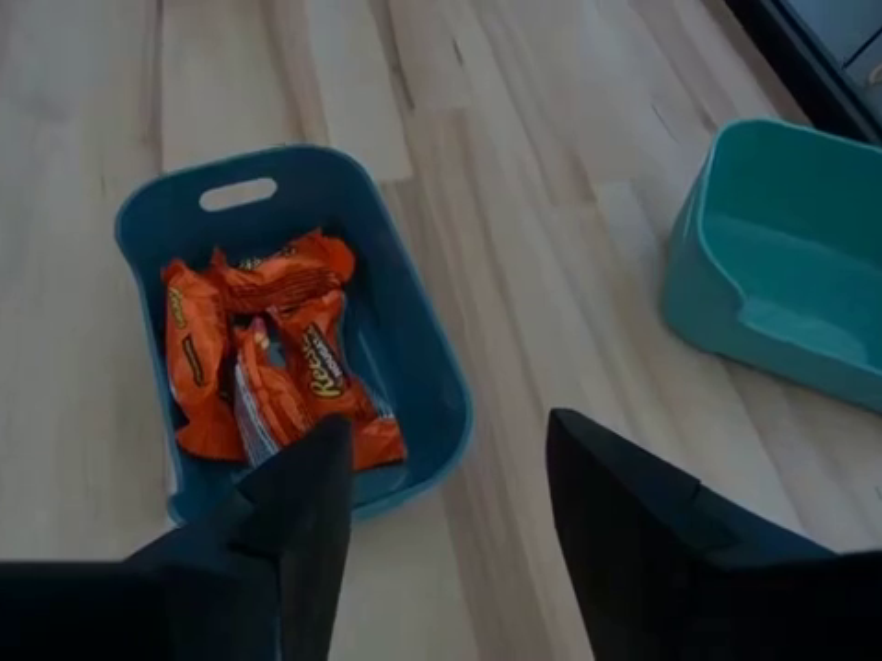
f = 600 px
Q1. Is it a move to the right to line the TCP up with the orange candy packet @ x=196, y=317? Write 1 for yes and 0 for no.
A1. 0

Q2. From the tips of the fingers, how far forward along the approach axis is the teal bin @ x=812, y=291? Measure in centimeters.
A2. 19.4 cm

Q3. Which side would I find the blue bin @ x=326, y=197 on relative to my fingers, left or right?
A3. Left

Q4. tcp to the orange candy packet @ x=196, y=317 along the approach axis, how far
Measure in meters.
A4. 0.121 m

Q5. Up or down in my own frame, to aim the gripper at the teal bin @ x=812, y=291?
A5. Down

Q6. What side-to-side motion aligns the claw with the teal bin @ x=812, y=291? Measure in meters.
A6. Right: 0.208 m

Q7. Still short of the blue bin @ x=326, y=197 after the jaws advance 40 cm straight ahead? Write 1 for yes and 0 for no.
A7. 0

